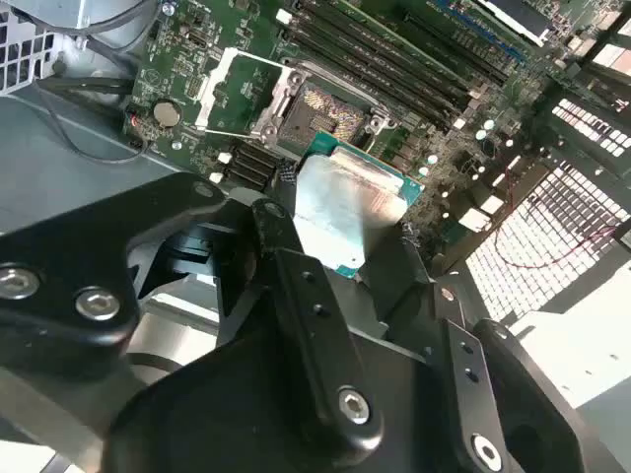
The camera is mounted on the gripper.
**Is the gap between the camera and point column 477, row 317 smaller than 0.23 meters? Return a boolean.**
False

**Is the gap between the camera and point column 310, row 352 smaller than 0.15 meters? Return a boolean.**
True

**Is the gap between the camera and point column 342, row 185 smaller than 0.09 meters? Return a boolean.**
False

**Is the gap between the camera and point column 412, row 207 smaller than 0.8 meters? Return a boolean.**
True

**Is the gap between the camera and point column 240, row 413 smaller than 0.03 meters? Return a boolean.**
False

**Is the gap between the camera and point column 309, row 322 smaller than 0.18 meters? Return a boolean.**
True

